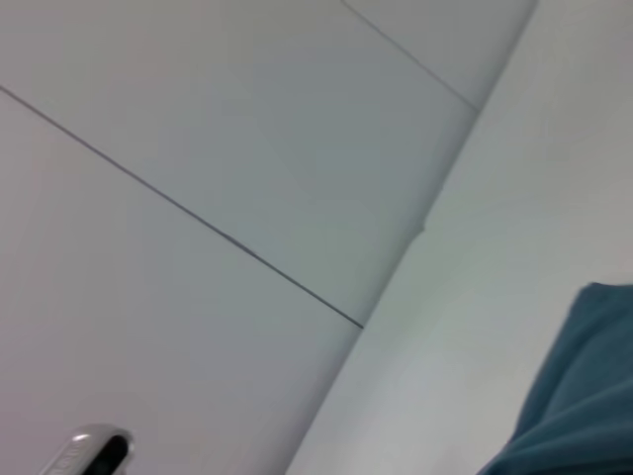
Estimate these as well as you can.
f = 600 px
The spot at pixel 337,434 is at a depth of sixty-nine centimetres.
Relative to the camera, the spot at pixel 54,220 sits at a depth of seventy-one centimetres.
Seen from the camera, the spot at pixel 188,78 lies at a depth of seventy-seven centimetres.
